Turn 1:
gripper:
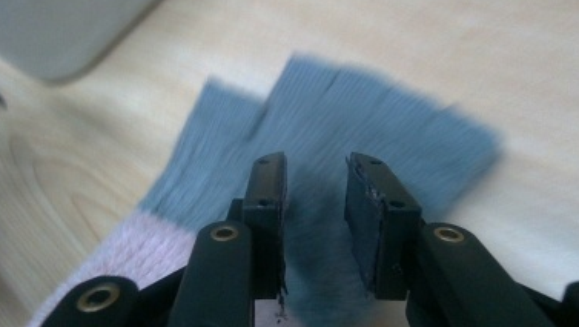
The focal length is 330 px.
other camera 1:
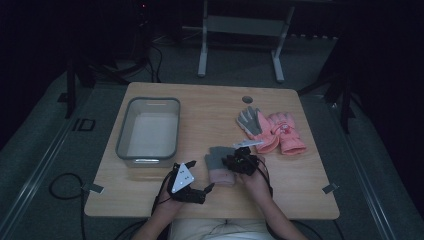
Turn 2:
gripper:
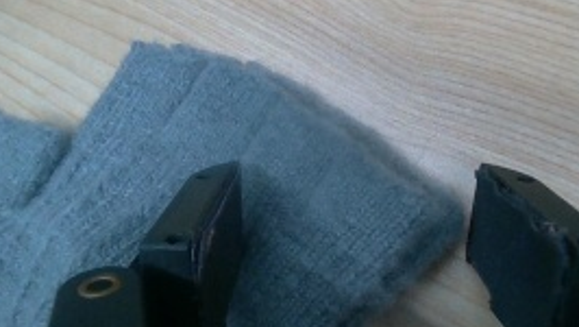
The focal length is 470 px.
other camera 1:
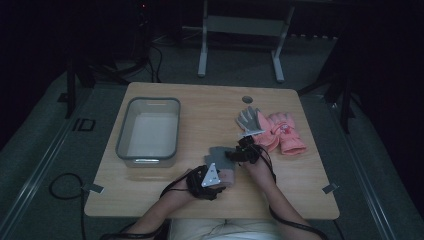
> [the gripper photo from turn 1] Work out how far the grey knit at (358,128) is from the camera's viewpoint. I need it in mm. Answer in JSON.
{"result_mm": 144}
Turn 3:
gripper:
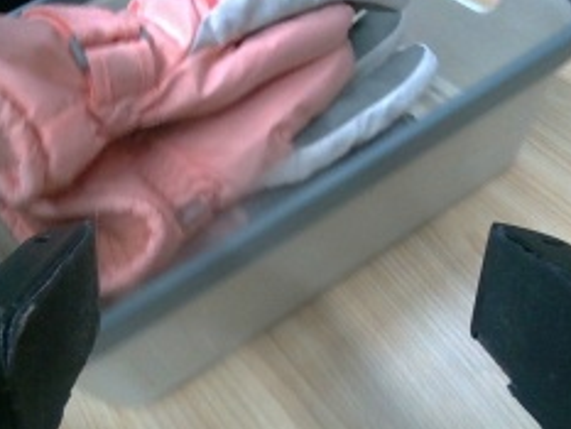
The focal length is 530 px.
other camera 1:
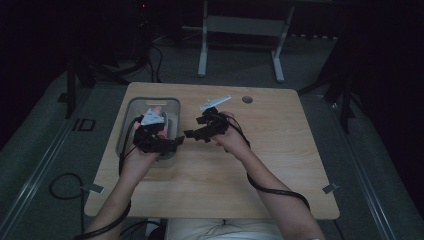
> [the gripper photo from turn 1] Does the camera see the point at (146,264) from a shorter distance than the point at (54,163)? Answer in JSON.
{"result": true}
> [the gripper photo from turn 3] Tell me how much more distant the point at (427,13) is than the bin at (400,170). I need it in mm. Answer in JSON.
{"result_mm": 107}
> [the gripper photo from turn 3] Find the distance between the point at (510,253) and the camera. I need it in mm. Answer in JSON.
{"result_mm": 90}
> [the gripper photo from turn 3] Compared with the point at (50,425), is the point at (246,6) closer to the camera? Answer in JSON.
{"result": false}
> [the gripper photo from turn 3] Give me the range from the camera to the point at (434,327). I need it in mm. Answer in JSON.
{"result_mm": 235}
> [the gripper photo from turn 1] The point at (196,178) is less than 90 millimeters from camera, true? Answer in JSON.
{"result": false}
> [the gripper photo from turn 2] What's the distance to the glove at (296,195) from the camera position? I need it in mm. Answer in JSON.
{"result_mm": 96}
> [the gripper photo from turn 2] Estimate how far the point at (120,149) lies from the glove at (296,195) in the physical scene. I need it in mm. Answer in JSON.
{"result_mm": 43}
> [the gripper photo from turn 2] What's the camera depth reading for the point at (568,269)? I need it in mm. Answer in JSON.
{"result_mm": 65}
